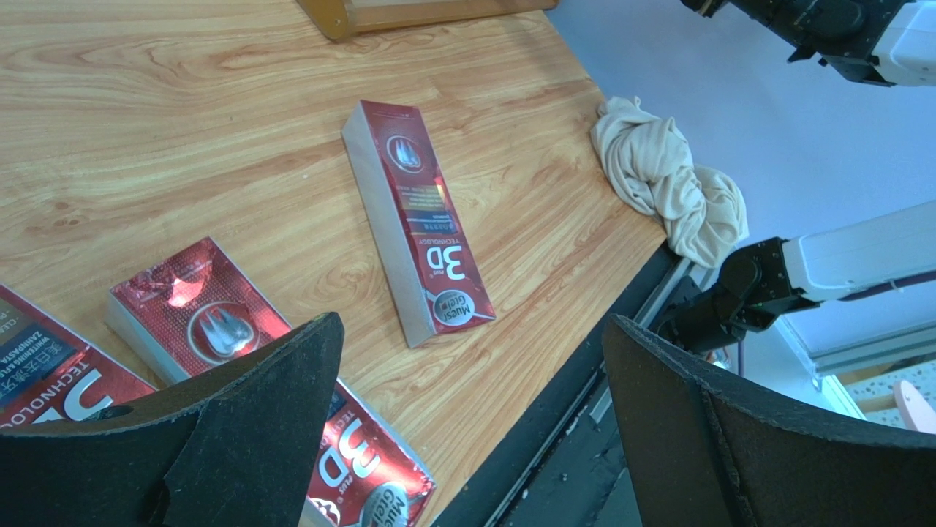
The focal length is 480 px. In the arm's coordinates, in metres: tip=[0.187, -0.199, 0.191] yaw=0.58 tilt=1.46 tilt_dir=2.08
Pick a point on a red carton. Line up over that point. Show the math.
Red carton: pixel (430, 268)
Going straight down, the gripper lands at: (301, 438)
Error right in the image: about 0.056 m
Error up in the image: about 0.119 m
Image right, in the arm's axes = (cos(yaw), sin(yaw)) = (cos(0.58), sin(0.58)) = (0.836, 0.548)
Image up, in the arm's axes = (-sin(yaw), cos(yaw)) = (-0.548, 0.836)
Move = error right * image right + error up * image up = 0.056 * (0.836, 0.548) + 0.119 * (-0.548, 0.836) = (-0.018, 0.130) m
Goal = tip + move = (0.187, -0.199) + (-0.018, 0.130) = (0.169, -0.069) m
Length of the move = sqrt((-0.018)^2 + 0.130^2) = 0.131 m
Lined up already (within 0.02 m)? 0.131 >= 0.02, so no
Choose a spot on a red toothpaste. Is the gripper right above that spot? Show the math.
Red toothpaste: pixel (190, 313)
Going straight down, the gripper lands at: (301, 438)
Error right in the image: about -0.078 m
Error up in the image: about 0.044 m
Image right, in the arm's axes = (cos(yaw), sin(yaw)) = (cos(0.58), sin(0.58)) = (0.836, 0.548)
Image up, in the arm's axes = (-sin(yaw), cos(yaw)) = (-0.548, 0.836)
Move = error right * image right + error up * image up = -0.078 * (0.836, 0.548) + 0.044 * (-0.548, 0.836) = (-0.089, -0.006) m
Goal = tip + move = (0.187, -0.199) + (-0.089, -0.006) = (0.098, -0.205) m
Length of the move = sqrt((-0.089)^2 + (-0.006)^2) = 0.089 m
Lined up (within 0.02 m)? 0.089 >= 0.02, so no
